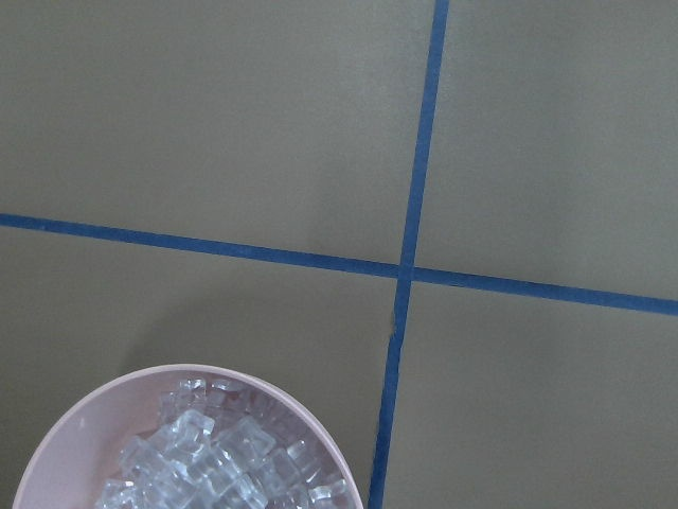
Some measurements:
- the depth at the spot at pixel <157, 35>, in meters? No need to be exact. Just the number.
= 0.40
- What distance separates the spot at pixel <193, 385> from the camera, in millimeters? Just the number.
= 311
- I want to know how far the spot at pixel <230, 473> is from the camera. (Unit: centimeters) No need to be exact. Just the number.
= 30
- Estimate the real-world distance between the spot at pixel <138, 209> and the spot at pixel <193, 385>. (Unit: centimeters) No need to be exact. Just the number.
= 15
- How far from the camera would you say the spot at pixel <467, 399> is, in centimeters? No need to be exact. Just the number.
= 34
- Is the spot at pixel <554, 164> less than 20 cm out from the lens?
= No.
